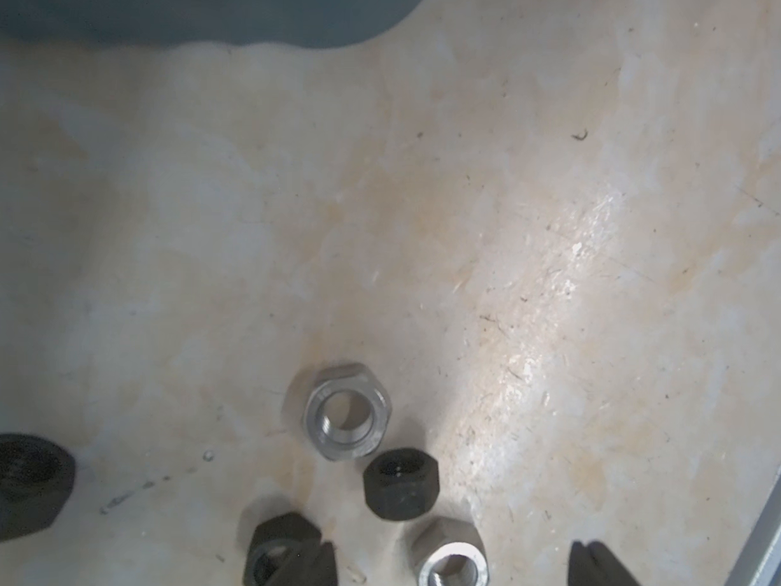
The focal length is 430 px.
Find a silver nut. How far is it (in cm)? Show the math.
Pixel: (448, 550)
Endpoints: (415, 573), (485, 556)
Apparent size = √((485 - 415)² + (573 - 556)²) = 72 px
Real size ≈ 2.2 cm
Distance from the camera = focal length · real size / apparent size = 430 · 2.2 / 72 = 13.1 cm
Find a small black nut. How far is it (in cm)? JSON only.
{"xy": [287, 531], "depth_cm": 12.5}
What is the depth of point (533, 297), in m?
0.139
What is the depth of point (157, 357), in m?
0.118
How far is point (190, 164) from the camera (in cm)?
11.3
